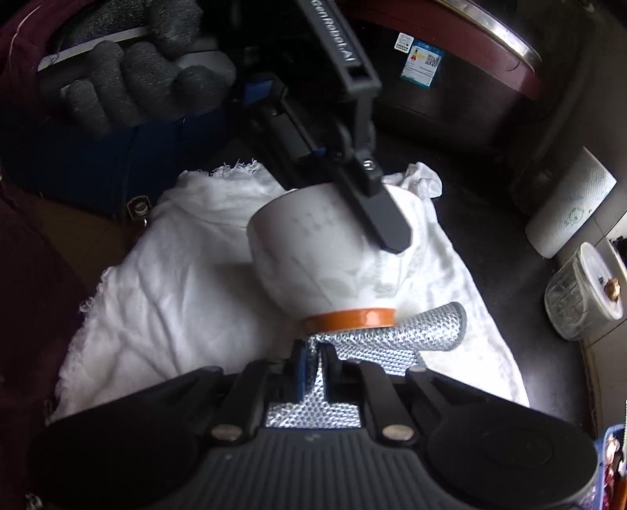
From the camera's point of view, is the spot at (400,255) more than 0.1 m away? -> Yes
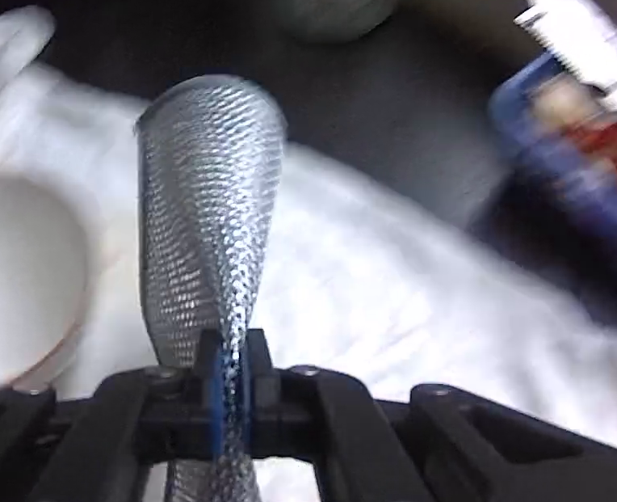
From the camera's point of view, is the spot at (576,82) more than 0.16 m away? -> Yes
